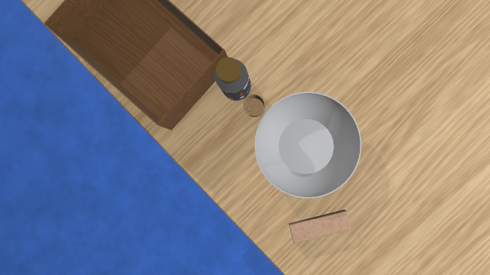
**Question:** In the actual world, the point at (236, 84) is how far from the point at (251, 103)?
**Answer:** 3.8 inches

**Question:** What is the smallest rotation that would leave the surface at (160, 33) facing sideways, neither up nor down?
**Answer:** 90°

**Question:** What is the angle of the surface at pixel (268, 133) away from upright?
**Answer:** 38°

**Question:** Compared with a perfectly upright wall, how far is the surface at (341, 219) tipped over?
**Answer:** 90°

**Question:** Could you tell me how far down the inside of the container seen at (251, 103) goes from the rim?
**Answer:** 1.1 inches

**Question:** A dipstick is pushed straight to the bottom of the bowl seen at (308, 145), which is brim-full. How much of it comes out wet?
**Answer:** 1.8 inches

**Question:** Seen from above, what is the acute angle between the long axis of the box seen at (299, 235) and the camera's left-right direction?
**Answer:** 14°

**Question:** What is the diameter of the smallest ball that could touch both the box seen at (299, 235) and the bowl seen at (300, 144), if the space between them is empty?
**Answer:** 1.5 inches

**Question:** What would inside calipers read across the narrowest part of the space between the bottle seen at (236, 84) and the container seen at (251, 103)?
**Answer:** 0.2 inches

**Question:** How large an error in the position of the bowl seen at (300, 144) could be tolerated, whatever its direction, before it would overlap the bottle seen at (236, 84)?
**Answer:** 1.6 inches

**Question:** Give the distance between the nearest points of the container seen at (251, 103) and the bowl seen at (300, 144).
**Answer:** 0.6 inches

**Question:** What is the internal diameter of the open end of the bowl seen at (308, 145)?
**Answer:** 5.6 inches

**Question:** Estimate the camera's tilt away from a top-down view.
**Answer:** 5°

